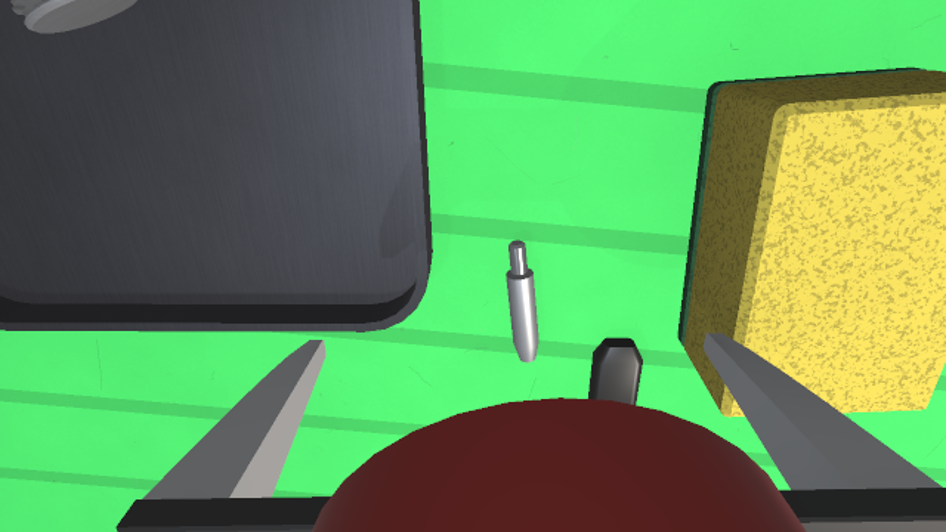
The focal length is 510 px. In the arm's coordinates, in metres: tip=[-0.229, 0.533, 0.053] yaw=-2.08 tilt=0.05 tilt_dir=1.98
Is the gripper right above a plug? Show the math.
Plug: pixel (522, 303)
Going straight down, the gripper lands at: (510, 291)
Error right in the picture ~ 0.004 m
Error up in the picture ~ -0.003 m
Picture right, in the arm's axes = (cos(yaw), sin(yaw)) = (cos(-2.08), sin(-2.08)) = (-0.487, -0.873)
Picture up, in the arm's axes = (-sin(yaw), cos(yaw)) = (0.873, -0.487)
Move = error right * picture right + error up * picture up = 0.004 * (-0.487, -0.873) + (-0.003) * (0.873, -0.487) = (-0.005, -0.002) m
Target = tip + move = (-0.229, 0.533) + (-0.005, -0.002) = (-0.234, 0.531) m
Length of the move = sqrt((-0.005)**2 + (-0.002)**2) = 0.005 m
Lined up (within 0.02 m)? 0.005 < 0.02, so yes
